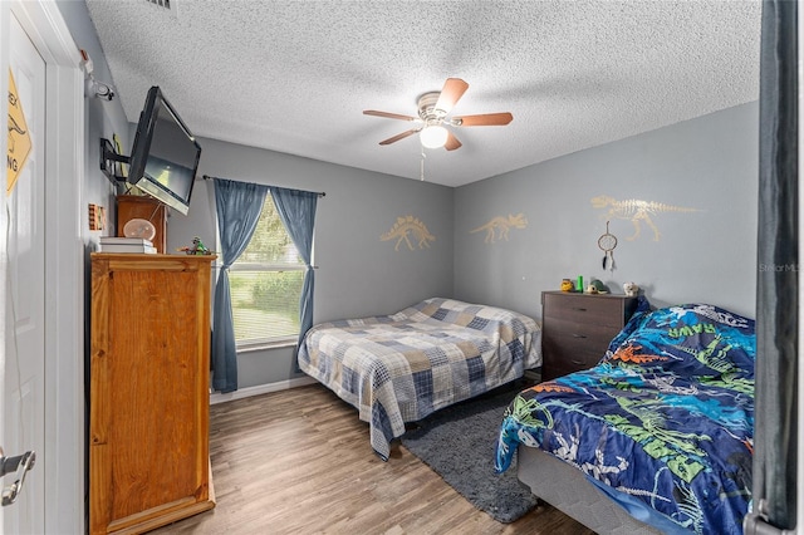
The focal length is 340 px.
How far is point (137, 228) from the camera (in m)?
1.91
